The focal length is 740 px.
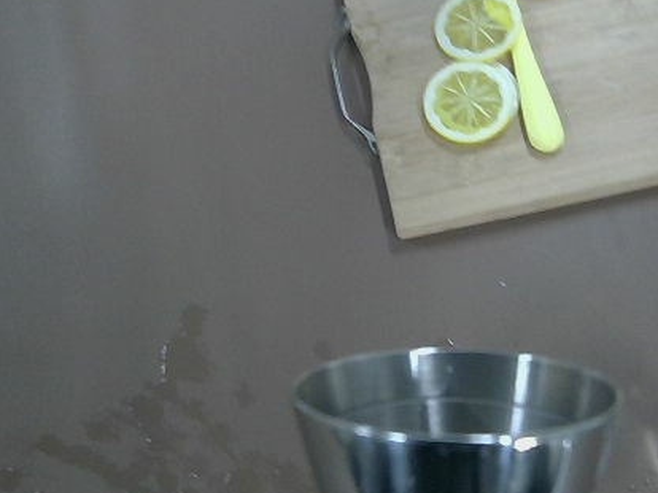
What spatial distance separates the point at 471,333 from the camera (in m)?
0.45

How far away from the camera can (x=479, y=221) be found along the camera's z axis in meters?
0.46

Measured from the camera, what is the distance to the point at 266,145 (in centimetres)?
51.6

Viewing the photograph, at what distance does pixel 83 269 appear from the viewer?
0.51 metres

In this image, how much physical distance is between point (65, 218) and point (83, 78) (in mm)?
113

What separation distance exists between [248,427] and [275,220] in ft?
0.44

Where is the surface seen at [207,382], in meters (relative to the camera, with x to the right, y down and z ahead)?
(-0.075, 0.084, 0.463)

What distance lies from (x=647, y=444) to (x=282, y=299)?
0.23 m

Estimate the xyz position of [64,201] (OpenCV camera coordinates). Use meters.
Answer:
(-0.183, -0.031, 0.526)

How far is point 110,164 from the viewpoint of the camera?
20.91 inches

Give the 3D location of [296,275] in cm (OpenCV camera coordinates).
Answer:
(-2.1, 1.9, 47.8)

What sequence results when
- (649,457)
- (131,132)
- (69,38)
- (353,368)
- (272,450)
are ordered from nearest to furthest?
1. (353,368)
2. (649,457)
3. (272,450)
4. (131,132)
5. (69,38)

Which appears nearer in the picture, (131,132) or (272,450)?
(272,450)

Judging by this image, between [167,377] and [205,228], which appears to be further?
[205,228]

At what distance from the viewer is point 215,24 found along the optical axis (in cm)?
55.9

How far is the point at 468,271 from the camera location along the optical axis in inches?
18.09

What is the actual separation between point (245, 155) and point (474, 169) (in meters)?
0.16

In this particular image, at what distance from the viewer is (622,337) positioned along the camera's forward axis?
42.9cm

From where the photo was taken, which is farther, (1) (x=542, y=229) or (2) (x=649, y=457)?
(1) (x=542, y=229)

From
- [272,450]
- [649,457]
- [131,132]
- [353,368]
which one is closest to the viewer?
[353,368]

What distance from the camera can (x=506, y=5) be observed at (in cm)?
49.2

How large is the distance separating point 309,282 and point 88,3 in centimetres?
29.3

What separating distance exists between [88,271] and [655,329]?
1.190ft
